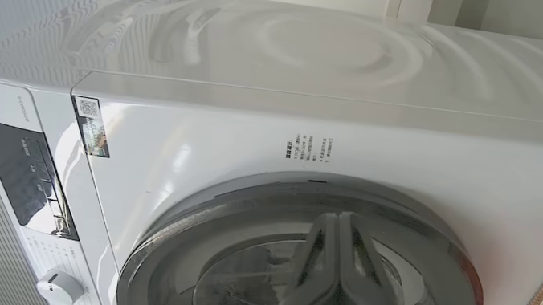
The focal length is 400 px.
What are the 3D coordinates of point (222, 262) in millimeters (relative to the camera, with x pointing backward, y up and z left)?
(-506, -138, 62)

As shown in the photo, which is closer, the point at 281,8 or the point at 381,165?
the point at 381,165

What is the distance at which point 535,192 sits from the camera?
40.0 cm

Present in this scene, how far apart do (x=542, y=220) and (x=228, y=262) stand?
38.4 centimetres

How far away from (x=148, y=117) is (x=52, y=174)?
0.149 m

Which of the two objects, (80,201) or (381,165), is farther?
(80,201)

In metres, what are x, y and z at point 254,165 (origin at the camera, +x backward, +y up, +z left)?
(-0.423, -0.014, 0.018)

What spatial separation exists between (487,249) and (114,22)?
22.76 inches

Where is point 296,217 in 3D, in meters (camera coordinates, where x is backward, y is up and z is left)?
(-0.414, -0.068, -0.026)

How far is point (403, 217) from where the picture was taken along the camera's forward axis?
15.64 inches

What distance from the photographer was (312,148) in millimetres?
401

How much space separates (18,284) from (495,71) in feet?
6.880

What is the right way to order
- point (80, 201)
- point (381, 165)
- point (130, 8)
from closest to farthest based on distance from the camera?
point (381, 165) < point (80, 201) < point (130, 8)

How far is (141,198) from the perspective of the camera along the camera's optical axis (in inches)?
18.37

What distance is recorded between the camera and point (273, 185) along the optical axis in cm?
41.4

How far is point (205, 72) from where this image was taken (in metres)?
0.462

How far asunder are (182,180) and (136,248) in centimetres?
9.8

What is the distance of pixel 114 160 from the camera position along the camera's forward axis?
444 mm

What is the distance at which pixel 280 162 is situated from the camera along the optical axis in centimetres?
41.6

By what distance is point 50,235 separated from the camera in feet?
1.751

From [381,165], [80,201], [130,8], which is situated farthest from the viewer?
[130,8]

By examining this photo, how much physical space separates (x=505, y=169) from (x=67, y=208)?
499mm
